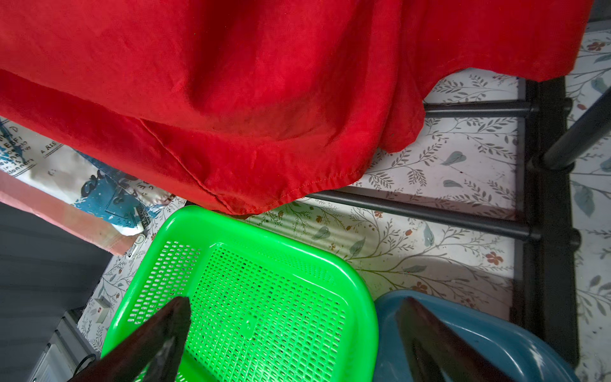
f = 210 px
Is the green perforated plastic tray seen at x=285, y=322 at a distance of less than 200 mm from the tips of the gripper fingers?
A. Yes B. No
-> B.
